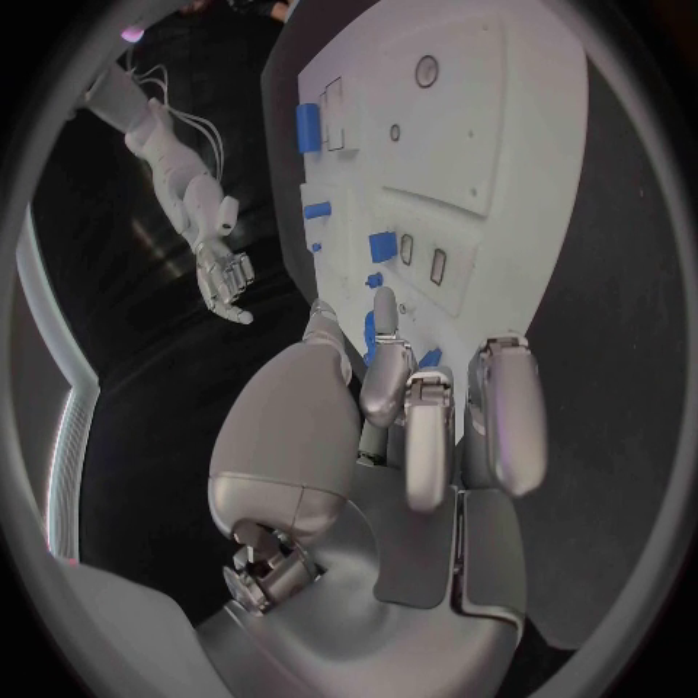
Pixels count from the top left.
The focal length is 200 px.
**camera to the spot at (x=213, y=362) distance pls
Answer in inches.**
34.0 inches or so.

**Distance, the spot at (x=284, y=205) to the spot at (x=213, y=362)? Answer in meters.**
Roughly 0.754 meters.

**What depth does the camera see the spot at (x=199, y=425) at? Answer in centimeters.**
75.5 centimeters.

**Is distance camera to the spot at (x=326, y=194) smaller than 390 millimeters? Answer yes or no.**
Yes.

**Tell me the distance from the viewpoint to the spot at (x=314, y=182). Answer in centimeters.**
I'd say 28.3 centimeters.

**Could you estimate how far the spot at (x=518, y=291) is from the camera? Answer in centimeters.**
Its depth is about 10.0 centimeters.

